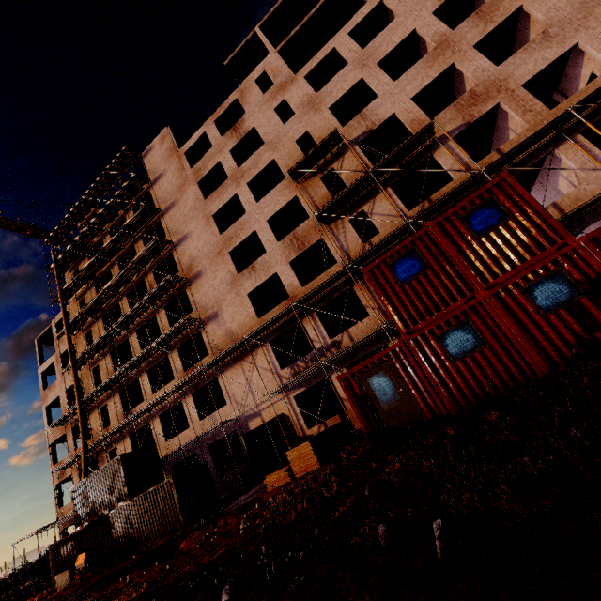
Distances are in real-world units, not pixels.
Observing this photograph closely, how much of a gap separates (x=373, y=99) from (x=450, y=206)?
12422 millimetres

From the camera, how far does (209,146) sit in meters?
29.1

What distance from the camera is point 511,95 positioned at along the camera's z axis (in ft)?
52.6

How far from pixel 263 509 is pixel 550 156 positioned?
21608mm

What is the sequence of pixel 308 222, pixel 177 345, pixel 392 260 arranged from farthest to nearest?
pixel 177 345, pixel 308 222, pixel 392 260

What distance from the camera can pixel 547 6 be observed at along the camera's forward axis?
15.9 metres

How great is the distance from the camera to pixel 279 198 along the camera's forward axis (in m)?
22.1

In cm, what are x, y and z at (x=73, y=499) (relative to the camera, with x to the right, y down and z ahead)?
(-1499, 1313, 1986)

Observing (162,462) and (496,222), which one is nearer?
(496,222)

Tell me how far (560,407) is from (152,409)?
2688 cm

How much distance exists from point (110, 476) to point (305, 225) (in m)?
20.0

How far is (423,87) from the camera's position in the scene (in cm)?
1836

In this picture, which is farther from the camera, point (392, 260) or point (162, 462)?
point (162, 462)

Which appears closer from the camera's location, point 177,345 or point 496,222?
point 496,222

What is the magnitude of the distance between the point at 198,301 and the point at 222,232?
20.8ft

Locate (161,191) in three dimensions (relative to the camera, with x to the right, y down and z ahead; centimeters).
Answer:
(-1319, -1042, 2862)

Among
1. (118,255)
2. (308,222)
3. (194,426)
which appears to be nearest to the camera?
(308,222)

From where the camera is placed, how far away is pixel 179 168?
27906mm

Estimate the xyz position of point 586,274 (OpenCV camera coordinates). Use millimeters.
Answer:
(7051, -637, 7410)

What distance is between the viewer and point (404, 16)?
19625mm

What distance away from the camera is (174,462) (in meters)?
23.0

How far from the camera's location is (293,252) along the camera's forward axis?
2084cm

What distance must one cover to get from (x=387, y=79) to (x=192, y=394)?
2607 centimetres
